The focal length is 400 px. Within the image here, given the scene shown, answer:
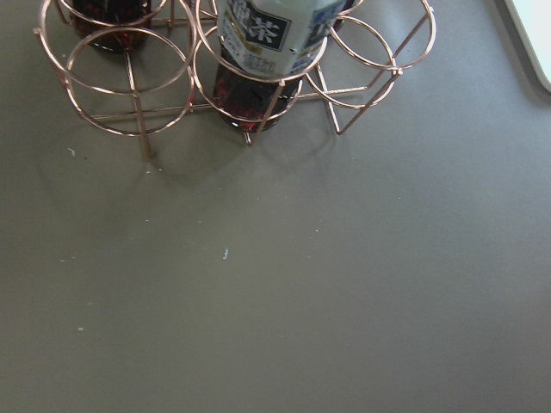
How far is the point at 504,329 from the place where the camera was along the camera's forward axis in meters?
0.38

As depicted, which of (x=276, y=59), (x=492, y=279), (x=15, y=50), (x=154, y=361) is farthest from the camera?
(x=492, y=279)

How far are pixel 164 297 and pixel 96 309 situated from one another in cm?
5.0

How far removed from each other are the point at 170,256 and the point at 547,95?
46.3 centimetres

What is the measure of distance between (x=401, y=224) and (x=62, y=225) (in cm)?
29.4

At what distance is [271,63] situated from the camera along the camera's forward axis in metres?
0.24

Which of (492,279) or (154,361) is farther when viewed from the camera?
(492,279)

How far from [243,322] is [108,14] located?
0.840 feet

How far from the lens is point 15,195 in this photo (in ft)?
1.00

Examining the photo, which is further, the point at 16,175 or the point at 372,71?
the point at 372,71

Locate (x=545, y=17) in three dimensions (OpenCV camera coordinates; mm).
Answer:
(337, -239, 496)

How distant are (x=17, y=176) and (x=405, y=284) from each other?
338 mm

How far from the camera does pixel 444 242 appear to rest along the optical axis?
1.276ft

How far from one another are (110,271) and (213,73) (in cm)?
19.6

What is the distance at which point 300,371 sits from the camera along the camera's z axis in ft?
1.07

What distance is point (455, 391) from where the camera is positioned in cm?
35.6

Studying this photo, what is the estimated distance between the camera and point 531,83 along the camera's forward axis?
46.6 centimetres

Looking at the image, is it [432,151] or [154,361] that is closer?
[154,361]

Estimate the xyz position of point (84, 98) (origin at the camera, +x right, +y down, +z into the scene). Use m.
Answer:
(-0.160, -0.093, 0.335)

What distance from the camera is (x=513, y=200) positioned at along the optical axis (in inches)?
16.54

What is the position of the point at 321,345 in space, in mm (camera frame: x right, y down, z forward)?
(38, 115, 337)

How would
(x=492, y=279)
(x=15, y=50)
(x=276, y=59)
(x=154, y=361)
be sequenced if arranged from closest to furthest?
(x=276, y=59), (x=154, y=361), (x=15, y=50), (x=492, y=279)

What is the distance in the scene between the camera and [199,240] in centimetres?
33.2
